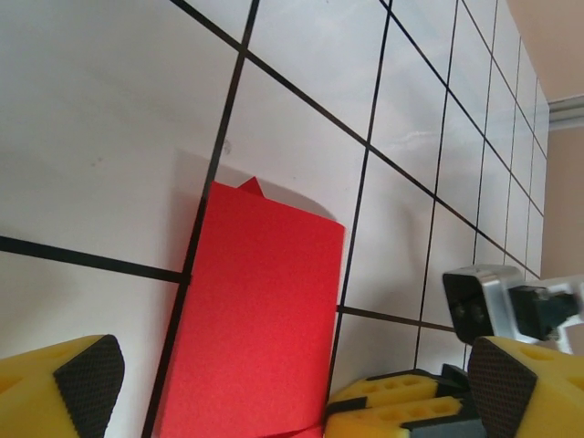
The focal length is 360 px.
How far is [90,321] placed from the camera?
11.3cm

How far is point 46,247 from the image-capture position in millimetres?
105

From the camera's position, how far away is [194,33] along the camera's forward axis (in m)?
0.140

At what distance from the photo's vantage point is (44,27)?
0.345 feet

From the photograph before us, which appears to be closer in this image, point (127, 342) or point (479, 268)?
point (127, 342)

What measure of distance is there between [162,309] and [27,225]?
5.1 centimetres

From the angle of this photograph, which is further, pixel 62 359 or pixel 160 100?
pixel 160 100

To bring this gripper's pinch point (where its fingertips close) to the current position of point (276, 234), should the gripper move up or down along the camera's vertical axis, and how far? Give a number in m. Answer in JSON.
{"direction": "up", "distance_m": 0.029}

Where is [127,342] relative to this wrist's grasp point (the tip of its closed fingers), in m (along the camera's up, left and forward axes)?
(-0.007, 0.057, 0.027)

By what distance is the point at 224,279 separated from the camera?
14.0 cm

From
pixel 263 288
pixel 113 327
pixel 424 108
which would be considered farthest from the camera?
pixel 424 108

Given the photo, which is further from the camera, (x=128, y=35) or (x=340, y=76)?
(x=340, y=76)

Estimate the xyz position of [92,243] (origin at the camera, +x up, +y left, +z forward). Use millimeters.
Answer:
(-7, 63, 114)

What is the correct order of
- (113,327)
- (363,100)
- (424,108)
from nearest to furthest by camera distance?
(113,327) → (363,100) → (424,108)

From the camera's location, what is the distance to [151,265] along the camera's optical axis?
0.418 ft

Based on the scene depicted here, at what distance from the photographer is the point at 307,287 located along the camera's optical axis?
0.170 m

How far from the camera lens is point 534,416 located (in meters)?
0.070

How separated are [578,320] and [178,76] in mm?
212

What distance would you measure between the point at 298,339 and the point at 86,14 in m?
0.148

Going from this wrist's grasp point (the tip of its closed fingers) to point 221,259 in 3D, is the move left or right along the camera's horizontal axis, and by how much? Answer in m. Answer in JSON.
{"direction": "left", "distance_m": 0.028}

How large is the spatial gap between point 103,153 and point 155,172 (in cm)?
1.8

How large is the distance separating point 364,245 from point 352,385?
0.081 meters

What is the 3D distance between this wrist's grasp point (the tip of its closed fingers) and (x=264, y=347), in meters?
0.063

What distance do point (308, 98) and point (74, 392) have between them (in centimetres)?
15.8

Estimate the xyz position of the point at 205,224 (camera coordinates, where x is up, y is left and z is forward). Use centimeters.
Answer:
(-0.1, 3.2, 13.6)

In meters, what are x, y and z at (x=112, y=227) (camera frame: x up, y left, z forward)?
(-0.002, 0.059, 0.118)

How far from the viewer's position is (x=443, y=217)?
0.985 feet
